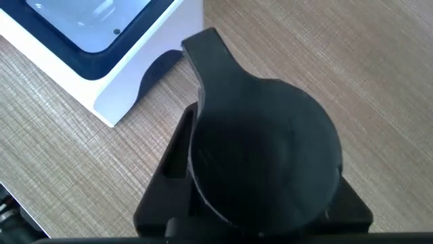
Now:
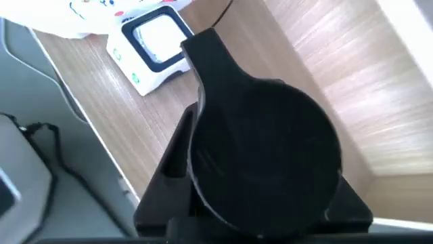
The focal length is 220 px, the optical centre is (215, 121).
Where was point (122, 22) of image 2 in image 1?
out of view
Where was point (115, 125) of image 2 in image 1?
[69, 200]
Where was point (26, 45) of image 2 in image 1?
hidden
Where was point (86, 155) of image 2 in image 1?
hidden
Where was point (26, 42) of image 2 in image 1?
hidden
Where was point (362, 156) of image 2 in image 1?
out of view
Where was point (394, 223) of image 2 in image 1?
out of view
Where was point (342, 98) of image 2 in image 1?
out of view
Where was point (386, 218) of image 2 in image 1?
out of view
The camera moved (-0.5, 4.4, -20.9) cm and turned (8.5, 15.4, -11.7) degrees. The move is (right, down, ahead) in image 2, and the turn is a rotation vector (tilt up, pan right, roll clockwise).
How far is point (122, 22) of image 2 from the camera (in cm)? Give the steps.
Match in image 1: out of view, so can't triangulate
Estimated depth ≈ 30.4 cm
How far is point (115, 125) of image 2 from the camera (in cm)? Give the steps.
Match in image 1: (69, 200)
Lens distortion: small
Corrected for the turn = (69, 200) rotated by (-8.5, -15.4, 11.7) degrees = (-78, 218)
Parallax in x = -78 - 115 = -193 px
Pixels from centre = -78 - 215 = -293 px
Depth = (focal length × move right - pixels from centre × move ahead) / parallax = (220 × (-0.5) - (-293) × (-20.9)) / (-193) = (-110 - 6123.7) / (-193) = -6233.7 / (-193) = 32.3 cm
